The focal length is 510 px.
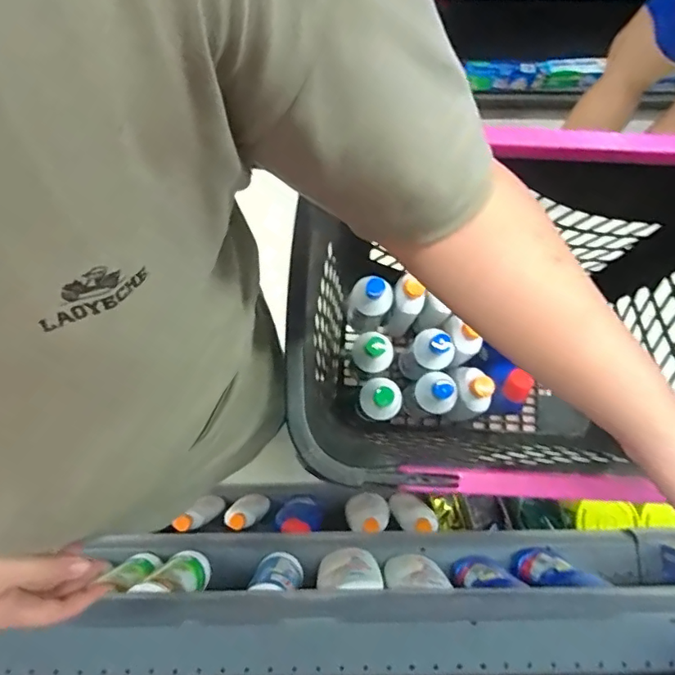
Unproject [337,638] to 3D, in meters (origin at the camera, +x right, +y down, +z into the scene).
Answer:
(0.000, 0.323, 0.553)

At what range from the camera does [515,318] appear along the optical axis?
0.347 metres

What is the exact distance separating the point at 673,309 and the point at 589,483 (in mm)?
390

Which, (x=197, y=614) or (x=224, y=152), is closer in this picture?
(x=224, y=152)

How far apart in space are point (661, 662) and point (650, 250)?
51.8 cm

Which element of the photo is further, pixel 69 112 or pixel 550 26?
pixel 550 26

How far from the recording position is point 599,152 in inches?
21.67

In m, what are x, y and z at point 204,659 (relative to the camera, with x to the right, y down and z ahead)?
(-0.141, 0.342, 0.547)

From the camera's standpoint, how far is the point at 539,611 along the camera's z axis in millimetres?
555

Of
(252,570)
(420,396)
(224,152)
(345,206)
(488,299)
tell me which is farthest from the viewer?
(252,570)

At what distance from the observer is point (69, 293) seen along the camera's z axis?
0.204 m

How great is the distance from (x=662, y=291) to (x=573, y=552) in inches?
18.17

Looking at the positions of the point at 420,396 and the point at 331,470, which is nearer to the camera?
the point at 331,470

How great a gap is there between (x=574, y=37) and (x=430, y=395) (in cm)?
109.2

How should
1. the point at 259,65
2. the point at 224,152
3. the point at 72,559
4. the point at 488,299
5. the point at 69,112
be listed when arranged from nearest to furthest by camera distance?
the point at 69,112, the point at 259,65, the point at 224,152, the point at 488,299, the point at 72,559

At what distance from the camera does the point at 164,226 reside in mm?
219

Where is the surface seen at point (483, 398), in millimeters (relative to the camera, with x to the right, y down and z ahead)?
(207, 86, 729)

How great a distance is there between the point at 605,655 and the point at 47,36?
68.1 centimetres

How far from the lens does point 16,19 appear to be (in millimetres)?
138

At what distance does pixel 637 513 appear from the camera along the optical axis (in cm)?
110.3

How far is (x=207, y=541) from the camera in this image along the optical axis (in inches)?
35.11

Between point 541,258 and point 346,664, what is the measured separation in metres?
0.469

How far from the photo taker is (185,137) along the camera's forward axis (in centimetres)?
19.3
